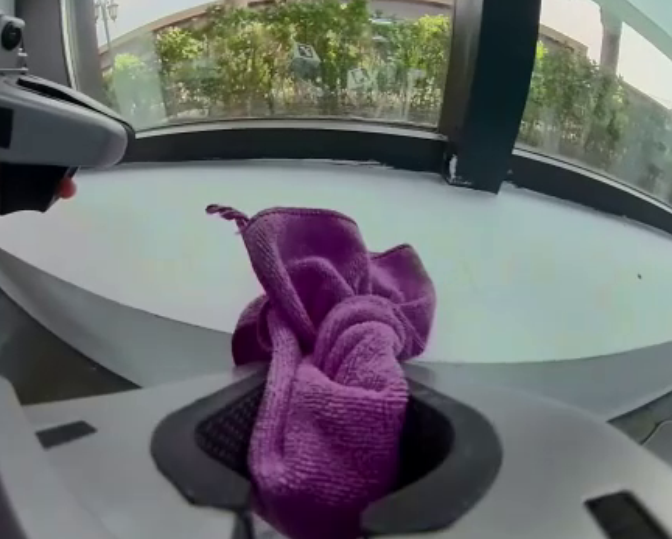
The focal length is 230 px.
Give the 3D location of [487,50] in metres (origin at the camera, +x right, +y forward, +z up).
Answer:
(0.173, 0.169, 0.237)

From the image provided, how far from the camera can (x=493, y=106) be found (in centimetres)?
21.0

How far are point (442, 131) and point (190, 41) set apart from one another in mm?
494

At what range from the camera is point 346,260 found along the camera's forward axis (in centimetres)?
12.3

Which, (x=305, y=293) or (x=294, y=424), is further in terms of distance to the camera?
(x=305, y=293)

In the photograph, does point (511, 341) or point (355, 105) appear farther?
point (355, 105)

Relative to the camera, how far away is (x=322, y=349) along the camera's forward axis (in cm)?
9.4

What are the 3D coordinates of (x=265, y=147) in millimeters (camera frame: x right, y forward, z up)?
(-111, 326, 188)

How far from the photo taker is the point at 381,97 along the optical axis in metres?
0.330

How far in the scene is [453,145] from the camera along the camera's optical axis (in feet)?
0.888

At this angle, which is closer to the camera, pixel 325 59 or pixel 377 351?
pixel 377 351

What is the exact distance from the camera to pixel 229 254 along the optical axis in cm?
18.3

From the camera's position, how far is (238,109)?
0.366 metres

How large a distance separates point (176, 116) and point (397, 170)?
0.471m

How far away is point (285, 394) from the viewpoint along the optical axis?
0.079 meters

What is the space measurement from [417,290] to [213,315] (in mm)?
128

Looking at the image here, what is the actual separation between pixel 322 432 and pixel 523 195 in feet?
1.307

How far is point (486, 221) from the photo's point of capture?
23.1 cm

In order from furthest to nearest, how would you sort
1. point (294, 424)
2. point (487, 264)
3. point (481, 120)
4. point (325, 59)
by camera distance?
point (325, 59)
point (481, 120)
point (487, 264)
point (294, 424)

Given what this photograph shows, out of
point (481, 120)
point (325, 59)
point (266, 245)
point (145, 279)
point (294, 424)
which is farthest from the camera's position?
point (325, 59)

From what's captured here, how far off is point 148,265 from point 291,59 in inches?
15.21

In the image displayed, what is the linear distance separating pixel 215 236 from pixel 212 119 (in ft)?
1.144

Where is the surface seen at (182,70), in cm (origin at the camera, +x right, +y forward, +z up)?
(-30.7, 31.7, 38.5)
